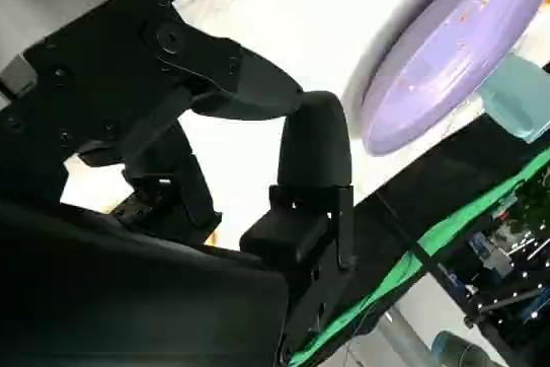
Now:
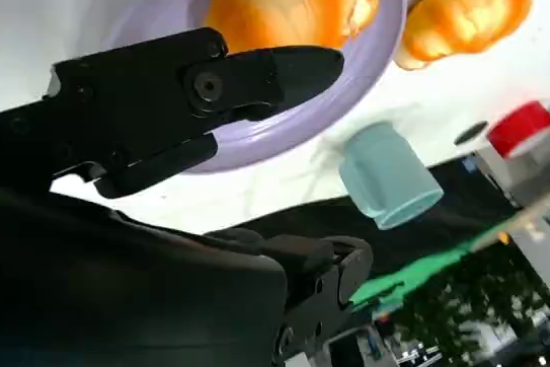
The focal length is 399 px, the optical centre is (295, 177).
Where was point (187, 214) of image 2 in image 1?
[367, 177]
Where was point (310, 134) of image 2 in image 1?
[468, 90]
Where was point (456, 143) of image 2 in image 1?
out of view
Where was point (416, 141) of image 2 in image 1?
[530, 55]
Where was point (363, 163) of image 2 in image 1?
[501, 95]
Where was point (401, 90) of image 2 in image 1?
hidden
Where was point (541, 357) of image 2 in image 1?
out of view
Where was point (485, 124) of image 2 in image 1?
out of view
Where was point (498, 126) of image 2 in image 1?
out of view
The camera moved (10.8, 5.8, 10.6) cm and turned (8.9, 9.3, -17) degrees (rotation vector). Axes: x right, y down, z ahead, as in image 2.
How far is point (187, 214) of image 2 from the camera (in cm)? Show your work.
Same point in image 1: (367, 177)
Lens distortion: small
With the camera's turn undone = (367, 177) rotated by (-8.9, -9.3, 17) degrees = (291, 250)
Disparity in x = 291 − 187 = 104 px
Pixels from centre = 291 − 295 = -4 px
Depth = (focal length × move right − pixels from centre × move ahead) ÷ disparity = (399 × 10.8 − (-4) × 10.6) ÷ 104 = (4309.2 − (-42.4)) ÷ 104 = 4351.6 ÷ 104 = 41.8 cm
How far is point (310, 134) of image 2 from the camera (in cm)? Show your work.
Same point in image 1: (468, 90)
Lens distortion: small
With the camera's turn undone = (468, 90) rotated by (-8.9, -9.3, 17) degrees = (402, 197)
Disparity in x = 402 − 310 = 92 px
Pixels from centre = 402 − 295 = 107 px
Depth = (focal length × move right − pixels from centre × move ahead) ÷ disparity = (399 × 10.8 − 107 × 10.6) ÷ 92 = (4309.2 − 1134.2) ÷ 92 = 3175 ÷ 92 = 34.5 cm
